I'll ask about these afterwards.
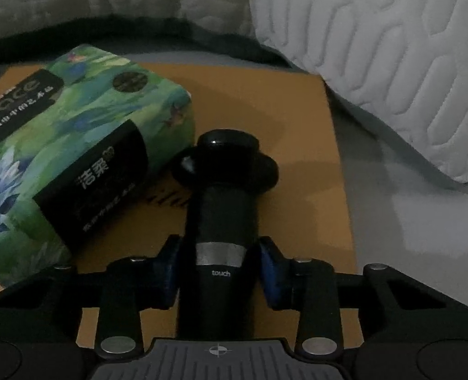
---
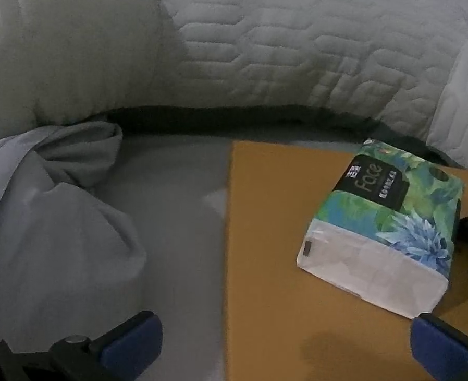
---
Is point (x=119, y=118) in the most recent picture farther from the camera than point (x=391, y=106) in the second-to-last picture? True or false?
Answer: True
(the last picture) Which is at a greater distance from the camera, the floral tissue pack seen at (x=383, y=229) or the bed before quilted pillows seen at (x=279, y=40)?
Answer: The bed before quilted pillows
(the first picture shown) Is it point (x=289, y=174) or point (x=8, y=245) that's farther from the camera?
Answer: Point (x=289, y=174)
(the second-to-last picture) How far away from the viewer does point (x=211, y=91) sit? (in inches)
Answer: 8.8 inches
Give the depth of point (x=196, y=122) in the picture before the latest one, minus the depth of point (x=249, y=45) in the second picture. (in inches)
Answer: -5.8 inches
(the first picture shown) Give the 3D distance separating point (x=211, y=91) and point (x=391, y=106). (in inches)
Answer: 4.8 inches
